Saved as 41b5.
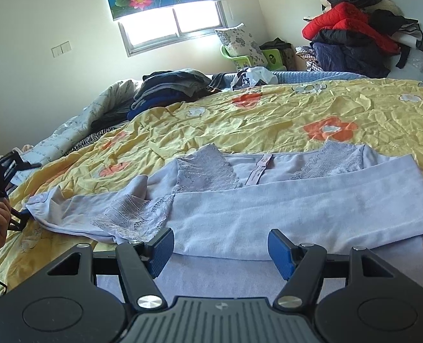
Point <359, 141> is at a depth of thirty-one centimetres.
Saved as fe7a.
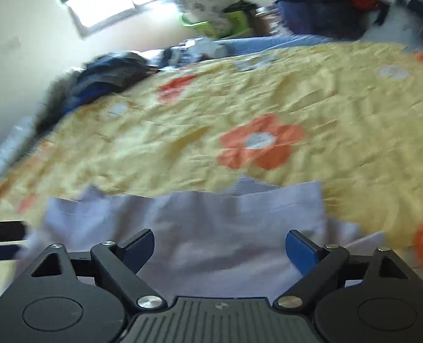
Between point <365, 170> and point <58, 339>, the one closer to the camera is point <58, 339>.
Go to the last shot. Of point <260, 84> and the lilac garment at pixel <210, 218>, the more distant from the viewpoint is point <260, 84>.
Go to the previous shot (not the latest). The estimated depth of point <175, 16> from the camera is two hundred two centimetres.
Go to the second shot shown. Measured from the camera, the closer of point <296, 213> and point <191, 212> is point <296, 213>.
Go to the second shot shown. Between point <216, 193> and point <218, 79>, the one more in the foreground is point <216, 193>.
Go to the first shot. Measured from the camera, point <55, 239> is thirty centimetres away.
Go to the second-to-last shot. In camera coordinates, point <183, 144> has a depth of forty-six centimetres.
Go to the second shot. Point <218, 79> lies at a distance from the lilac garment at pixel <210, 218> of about thirty-four centimetres.
